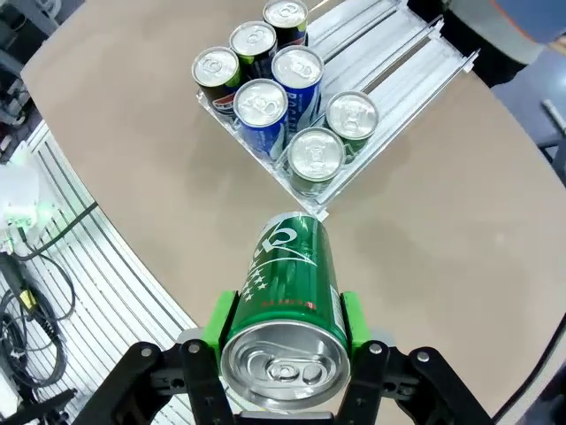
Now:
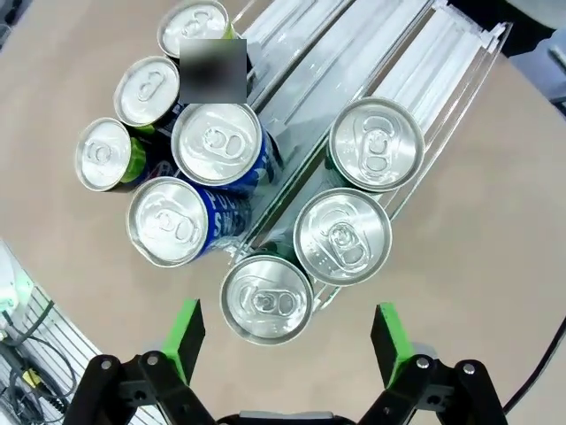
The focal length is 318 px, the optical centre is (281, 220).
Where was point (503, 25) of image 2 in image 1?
[477, 52]
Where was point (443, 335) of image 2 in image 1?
[417, 261]
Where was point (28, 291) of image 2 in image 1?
[49, 214]
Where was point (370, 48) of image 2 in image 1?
[382, 56]
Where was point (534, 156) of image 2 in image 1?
[492, 145]
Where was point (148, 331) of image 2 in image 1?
[183, 228]
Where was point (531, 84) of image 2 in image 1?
[495, 98]
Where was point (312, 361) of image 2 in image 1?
hidden
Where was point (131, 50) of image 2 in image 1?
[213, 24]
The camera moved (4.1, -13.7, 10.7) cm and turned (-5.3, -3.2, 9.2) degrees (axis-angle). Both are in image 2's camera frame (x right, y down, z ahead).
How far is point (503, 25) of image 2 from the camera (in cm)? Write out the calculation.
Same point in image 1: (477, 52)
Lens distortion: too large to triangulate
Depth ≈ 24.3 cm
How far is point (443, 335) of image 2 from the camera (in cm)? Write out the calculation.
Same point in image 1: (417, 261)
Lens distortion: too large to triangulate
Depth ≈ 29.7 cm
